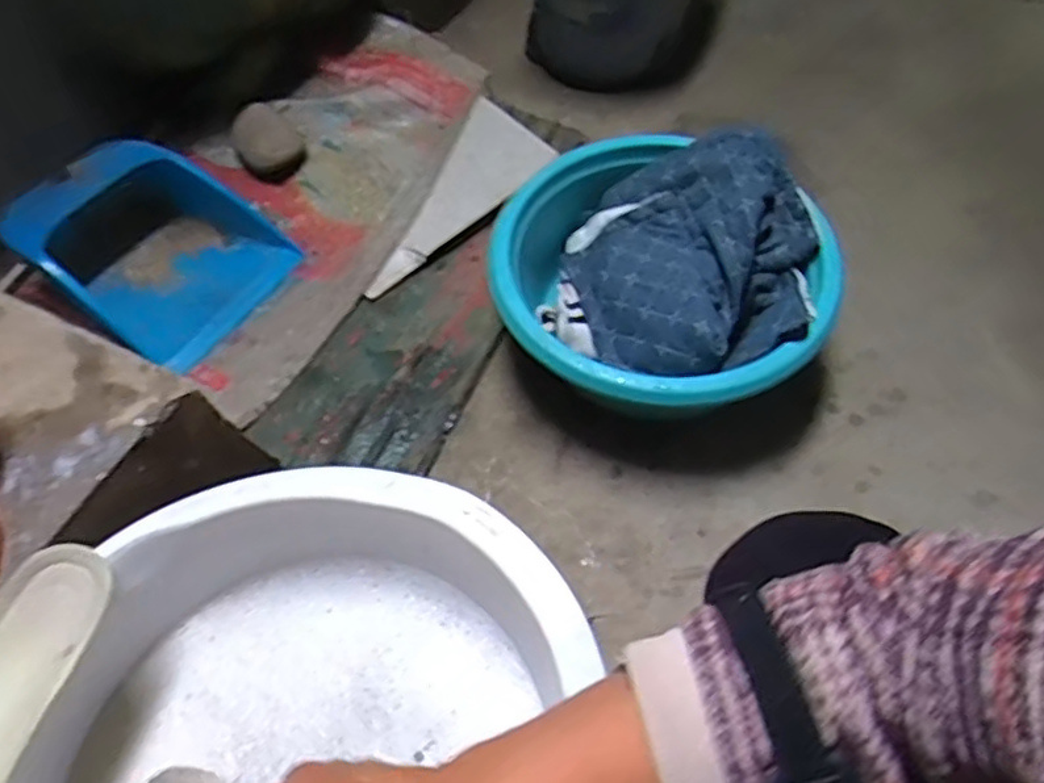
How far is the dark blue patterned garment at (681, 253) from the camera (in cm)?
91.8
